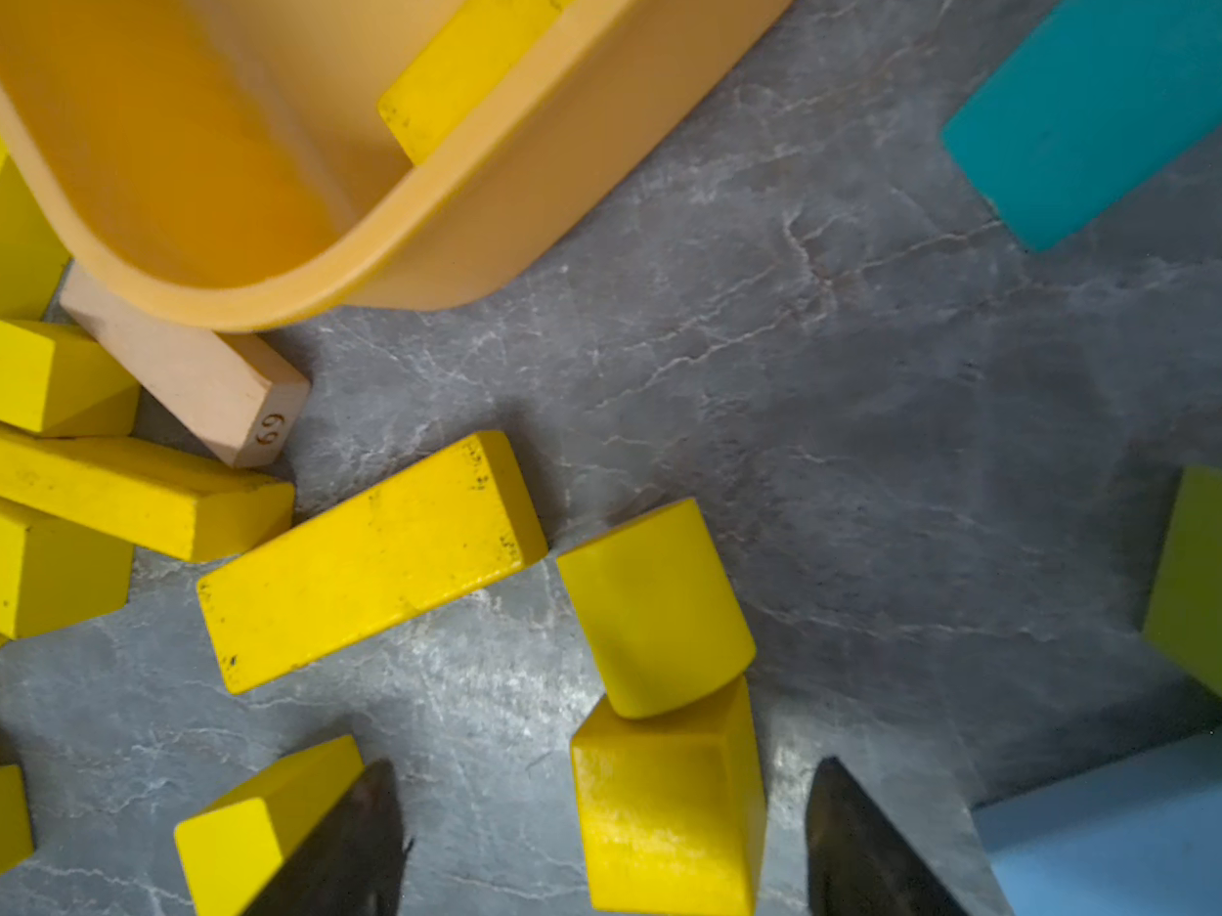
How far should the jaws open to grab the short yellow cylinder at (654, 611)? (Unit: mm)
28
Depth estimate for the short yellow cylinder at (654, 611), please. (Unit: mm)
118
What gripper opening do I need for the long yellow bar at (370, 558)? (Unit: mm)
29
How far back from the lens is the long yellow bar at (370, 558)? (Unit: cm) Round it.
15
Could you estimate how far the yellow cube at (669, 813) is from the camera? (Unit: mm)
115
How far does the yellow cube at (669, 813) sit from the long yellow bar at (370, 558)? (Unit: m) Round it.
0.08
